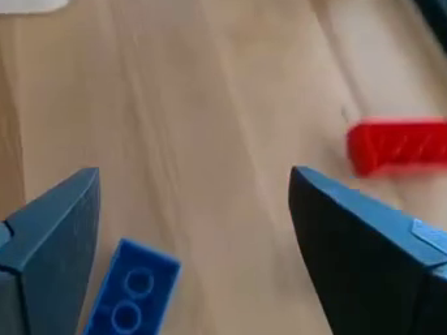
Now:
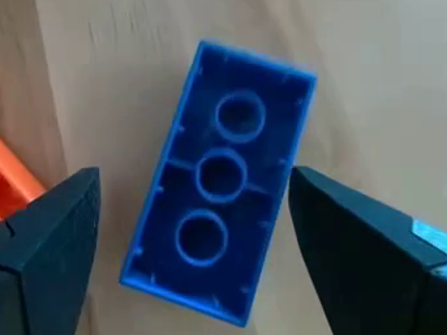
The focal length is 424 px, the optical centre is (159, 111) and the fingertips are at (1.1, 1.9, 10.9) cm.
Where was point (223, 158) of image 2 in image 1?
[128, 307]
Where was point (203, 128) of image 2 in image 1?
[118, 288]
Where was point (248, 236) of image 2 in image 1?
out of view
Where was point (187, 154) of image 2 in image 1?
[108, 303]
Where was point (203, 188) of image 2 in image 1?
[116, 324]
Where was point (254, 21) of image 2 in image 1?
[153, 222]
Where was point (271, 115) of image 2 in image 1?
[156, 282]
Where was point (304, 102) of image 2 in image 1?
[174, 276]
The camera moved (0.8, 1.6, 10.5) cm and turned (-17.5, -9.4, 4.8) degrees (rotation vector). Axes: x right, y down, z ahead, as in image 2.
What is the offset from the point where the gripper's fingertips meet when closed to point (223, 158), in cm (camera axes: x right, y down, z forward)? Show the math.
Match in image 1: (128, 307)
Lens distortion: small
With the camera's turn undone = (128, 307) rotated by (17.5, 9.4, -4.8) degrees = (208, 165)
Shift in x = 208 − 223 = -15 px
Pixels from centre = 208 − 159 = 49 px
Depth = (focal length × move right − pixels from centre × move ahead) / shift = (424 × 0.8 − 49 × 10.5) / (-15) = (339.2 − 514.5) / (-15) = -175.3 / (-15) = 11.7 cm
Right of the camera = (x − centre x) × depth / focal length = (223 − 159) × 11.7 / 424 = 1.8 cm
Down from the camera = (y − centre y) × depth / focal length = (158 − 111) × 11.7 / 424 = 1.3 cm
Offset = (right, down, depth) − fingertips = (1.8, 1.3, 11.7) − (1.1, 1.9, 10.9) = (0.7, -0.6, 0.8) cm
Is that point where the fingertips would close? maybe
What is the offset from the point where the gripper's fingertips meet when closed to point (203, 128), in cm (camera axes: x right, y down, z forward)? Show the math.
Match in image 1: (118, 288)
Lens distortion: small, but the point shifts too little to triangulate reliably
Depth by eye ≈ 11.1 cm
Right of the camera = (x − centre x) × depth / focal length = (203 − 159) × 11.1 / 424 = 1.2 cm
Down from the camera = (y − centre y) × depth / focal length = (128 − 111) × 11.1 / 424 = 0.4 cm
Offset = (right, down, depth) − fingertips = (1.2, 0.4, 11.1) − (1.1, 1.9, 10.9) = (0.1, -1.5, 0.2) cm
Is that point where the fingertips would close? maybe
